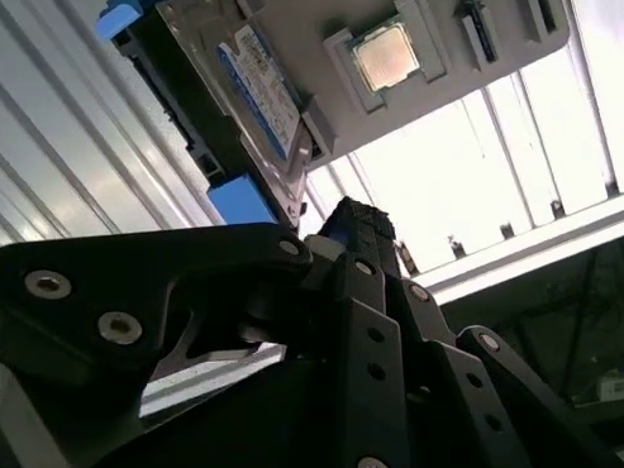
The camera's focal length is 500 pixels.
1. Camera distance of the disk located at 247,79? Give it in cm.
24.2 cm
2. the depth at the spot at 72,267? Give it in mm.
79 mm
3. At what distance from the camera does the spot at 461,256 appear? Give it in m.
0.403 m
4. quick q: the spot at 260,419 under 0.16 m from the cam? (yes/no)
Yes
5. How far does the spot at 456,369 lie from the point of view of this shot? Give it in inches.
3.6 in
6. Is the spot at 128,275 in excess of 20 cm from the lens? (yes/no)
No
